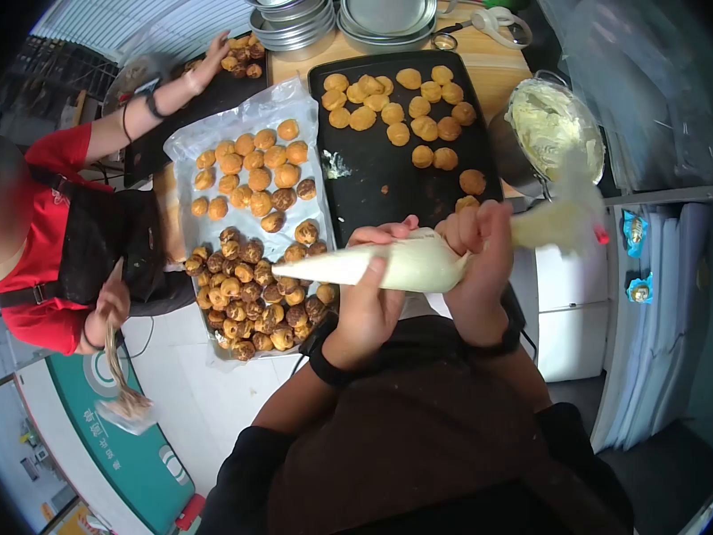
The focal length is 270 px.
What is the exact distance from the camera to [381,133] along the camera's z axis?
0.595m

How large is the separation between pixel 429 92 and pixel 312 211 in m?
0.418

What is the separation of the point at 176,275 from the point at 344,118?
69.5cm

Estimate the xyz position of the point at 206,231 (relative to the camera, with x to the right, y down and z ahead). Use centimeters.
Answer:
(-41.0, -10.3, 66.3)

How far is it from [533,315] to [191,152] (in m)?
1.217

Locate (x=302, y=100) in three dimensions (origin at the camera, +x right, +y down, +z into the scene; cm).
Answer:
(-13.5, -40.2, 56.4)

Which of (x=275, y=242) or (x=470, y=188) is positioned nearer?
(x=470, y=188)

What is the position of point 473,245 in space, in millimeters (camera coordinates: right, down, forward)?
(113, -22, 248)

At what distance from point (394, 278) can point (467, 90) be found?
1.960ft

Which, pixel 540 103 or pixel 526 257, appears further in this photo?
pixel 526 257

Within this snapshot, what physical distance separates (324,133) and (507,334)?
58.5cm

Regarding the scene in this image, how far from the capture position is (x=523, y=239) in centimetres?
22.4

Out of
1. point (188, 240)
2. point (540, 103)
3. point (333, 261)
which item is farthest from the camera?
point (188, 240)

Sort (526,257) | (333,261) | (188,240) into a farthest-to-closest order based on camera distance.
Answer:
1. (526,257)
2. (188,240)
3. (333,261)

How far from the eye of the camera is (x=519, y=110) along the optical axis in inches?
18.81

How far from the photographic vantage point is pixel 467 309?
0.867ft

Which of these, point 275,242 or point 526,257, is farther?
point 526,257

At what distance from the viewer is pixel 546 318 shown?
0.815 meters

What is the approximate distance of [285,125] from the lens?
1.932 ft

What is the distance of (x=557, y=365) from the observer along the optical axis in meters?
0.764

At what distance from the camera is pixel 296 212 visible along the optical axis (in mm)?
646

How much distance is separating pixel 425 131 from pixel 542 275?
0.620 m

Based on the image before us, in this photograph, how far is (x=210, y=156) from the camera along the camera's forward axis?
62.4cm
